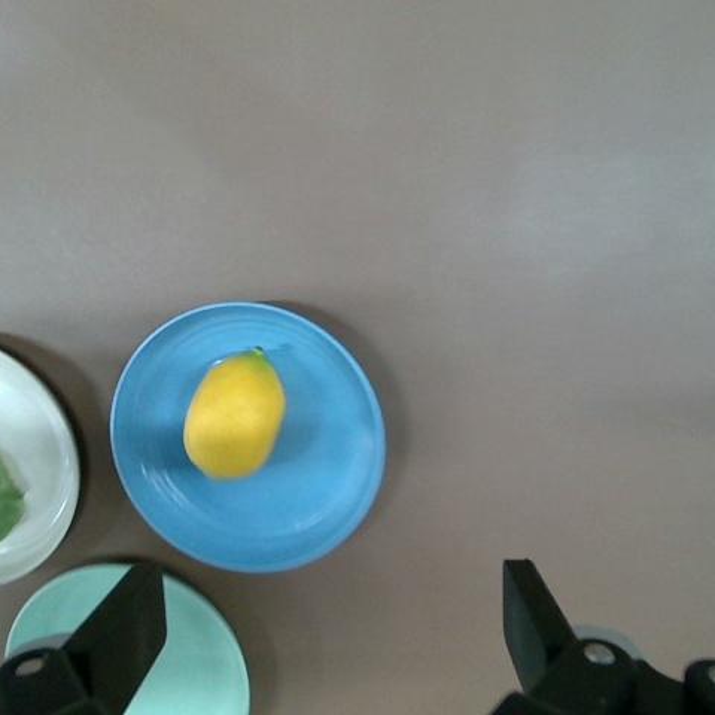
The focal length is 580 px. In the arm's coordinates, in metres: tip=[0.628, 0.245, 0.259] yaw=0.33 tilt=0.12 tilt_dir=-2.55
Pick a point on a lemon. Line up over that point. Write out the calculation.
Lemon: pixel (233, 416)
Going straight down, the gripper lands at: (394, 390)
Error right in the image ≈ -0.096 m
Error up in the image ≈ -0.004 m
Image right, in the arm's axes = (cos(yaw), sin(yaw)) = (cos(0.33), sin(0.33)) = (0.946, 0.324)
Image up, in the arm's axes = (-sin(yaw), cos(yaw)) = (-0.324, 0.946)
Move = error right × image right + error up × image up = -0.096 × (0.946, 0.324) + (-0.004) × (-0.324, 0.946) = (-0.090, -0.035) m
Goal = tip + move = (0.628, 0.245) + (-0.090, -0.035) = (0.538, 0.210) m
Distance to move = √((-0.090)² + (-0.035)²) = 0.097 m
Lined up already (within 0.02 m)? 0.097 ≥ 0.02, so no
